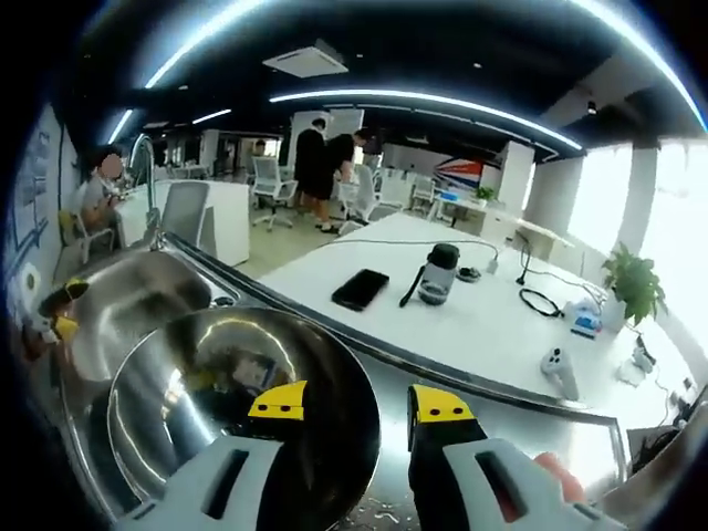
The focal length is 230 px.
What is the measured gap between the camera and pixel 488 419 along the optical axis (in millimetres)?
207

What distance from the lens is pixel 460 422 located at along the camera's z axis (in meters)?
0.066

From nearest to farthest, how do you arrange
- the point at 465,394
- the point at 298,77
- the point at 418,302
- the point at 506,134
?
the point at 465,394 → the point at 418,302 → the point at 298,77 → the point at 506,134

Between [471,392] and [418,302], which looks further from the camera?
[418,302]

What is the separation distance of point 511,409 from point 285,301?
14.26 inches

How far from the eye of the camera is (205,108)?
3.338 metres

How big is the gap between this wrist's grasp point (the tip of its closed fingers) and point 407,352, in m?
0.180

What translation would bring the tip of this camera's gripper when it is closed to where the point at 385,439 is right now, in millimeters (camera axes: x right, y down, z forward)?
(8, 107, 58)

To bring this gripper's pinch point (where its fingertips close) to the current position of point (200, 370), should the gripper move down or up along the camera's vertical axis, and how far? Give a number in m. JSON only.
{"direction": "down", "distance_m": 0.028}

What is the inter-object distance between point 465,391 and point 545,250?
3.692 meters

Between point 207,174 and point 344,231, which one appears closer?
point 344,231

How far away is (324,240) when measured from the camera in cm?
288.7

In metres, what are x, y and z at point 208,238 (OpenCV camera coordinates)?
(-1.310, -0.290, 1.625)

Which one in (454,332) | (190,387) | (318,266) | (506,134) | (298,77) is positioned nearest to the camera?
(190,387)

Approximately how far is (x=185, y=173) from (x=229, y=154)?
4.909ft

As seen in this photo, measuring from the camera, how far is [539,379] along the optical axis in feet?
1.022

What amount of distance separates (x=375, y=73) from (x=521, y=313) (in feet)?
12.382

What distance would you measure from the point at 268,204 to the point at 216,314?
13.409ft

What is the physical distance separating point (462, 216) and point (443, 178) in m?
1.152

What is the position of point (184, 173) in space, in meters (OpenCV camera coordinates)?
(-4.807, -2.654, 4.399)

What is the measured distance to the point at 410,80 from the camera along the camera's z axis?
262.4cm

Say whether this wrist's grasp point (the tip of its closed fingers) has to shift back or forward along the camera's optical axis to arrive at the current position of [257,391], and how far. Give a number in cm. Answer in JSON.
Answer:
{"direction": "forward", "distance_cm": 3.4}

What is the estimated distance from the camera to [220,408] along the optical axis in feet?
0.480

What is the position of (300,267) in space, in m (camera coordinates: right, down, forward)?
(-0.164, -0.015, 0.575)

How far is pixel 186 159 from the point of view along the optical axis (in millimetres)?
4262

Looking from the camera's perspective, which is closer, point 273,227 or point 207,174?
point 273,227

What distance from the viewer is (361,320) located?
424 millimetres
